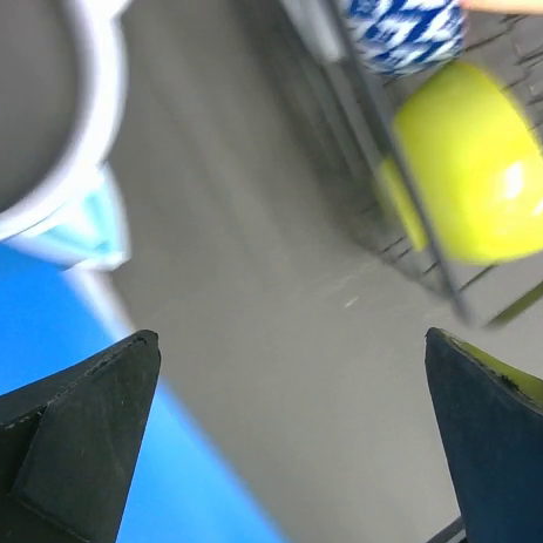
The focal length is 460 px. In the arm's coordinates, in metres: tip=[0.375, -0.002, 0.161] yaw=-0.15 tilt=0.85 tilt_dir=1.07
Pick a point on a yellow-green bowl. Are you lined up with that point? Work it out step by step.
Yellow-green bowl: pixel (473, 149)
Where the gripper would land if lowered straight down: (208, 294)
Gap right in the image ≈ 0.094 m
Gap up in the image ≈ 0.072 m
Image right, in the arm's axes = (cos(yaw), sin(yaw)) = (cos(-0.15), sin(-0.15)) = (0.989, -0.149)
Image up, in the arm's axes = (-sin(yaw), cos(yaw)) = (0.149, 0.989)
Move = gap right × image right + gap up × image up = 0.094 × (0.989, -0.149) + 0.072 × (0.149, 0.989) = (0.104, 0.057) m
Goal = tip + move = (0.375, -0.002) + (0.104, 0.057) = (0.479, 0.055) m
Distance to move = √(0.104² + 0.057²) = 0.119 m
Lined up (within 0.02 m)? 0.119 ≥ 0.02, so no
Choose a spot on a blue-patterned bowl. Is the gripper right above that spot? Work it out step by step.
Blue-patterned bowl: pixel (402, 35)
Where the gripper would land if lowered straight down: (208, 294)
Gap right in the image ≈ 0.065 m
Gap up in the image ≈ 0.119 m
Image right, in the arm's axes = (cos(yaw), sin(yaw)) = (cos(-0.15), sin(-0.15)) = (0.989, -0.149)
Image up, in the arm's axes = (-sin(yaw), cos(yaw)) = (0.149, 0.989)
Move = gap right × image right + gap up × image up = 0.065 × (0.989, -0.149) + 0.119 × (0.149, 0.989) = (0.082, 0.108) m
Goal = tip + move = (0.375, -0.002) + (0.082, 0.108) = (0.457, 0.106) m
Distance to move = √(0.082² + 0.108²) = 0.136 m
Lined up (within 0.02 m)? 0.136 ≥ 0.02, so no
